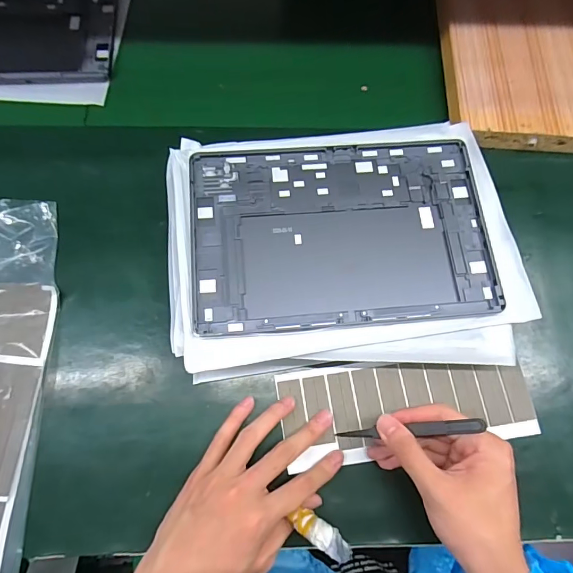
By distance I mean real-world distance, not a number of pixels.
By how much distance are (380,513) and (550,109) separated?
1.400 ft

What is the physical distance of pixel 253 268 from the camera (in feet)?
1.115

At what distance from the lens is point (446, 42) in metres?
0.459

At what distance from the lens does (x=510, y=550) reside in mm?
261

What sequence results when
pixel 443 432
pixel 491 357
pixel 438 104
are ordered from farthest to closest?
pixel 438 104, pixel 491 357, pixel 443 432

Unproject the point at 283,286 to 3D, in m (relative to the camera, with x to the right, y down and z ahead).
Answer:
(-0.003, 0.000, 0.339)

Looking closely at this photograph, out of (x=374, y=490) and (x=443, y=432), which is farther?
(x=374, y=490)

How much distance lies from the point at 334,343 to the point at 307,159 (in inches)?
6.72

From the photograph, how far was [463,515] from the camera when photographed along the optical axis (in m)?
0.263

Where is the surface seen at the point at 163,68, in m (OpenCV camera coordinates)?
(-0.138, -0.245, 0.454)

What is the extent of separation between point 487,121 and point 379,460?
1.124 feet

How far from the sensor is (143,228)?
39.2cm

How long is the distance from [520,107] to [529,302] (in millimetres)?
220

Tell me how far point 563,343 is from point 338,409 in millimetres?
215

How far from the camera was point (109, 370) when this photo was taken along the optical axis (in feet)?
1.143

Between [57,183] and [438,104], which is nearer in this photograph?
[57,183]

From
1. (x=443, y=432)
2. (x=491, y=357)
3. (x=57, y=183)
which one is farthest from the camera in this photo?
(x=57, y=183)

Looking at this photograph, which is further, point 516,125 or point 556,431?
point 516,125

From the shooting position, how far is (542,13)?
0.464 metres

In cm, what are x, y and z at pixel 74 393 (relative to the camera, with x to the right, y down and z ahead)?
(-18.0, 9.1, 34.2)

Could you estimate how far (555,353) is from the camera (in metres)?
0.363

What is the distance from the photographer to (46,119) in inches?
16.83

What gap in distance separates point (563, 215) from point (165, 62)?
17.91 inches
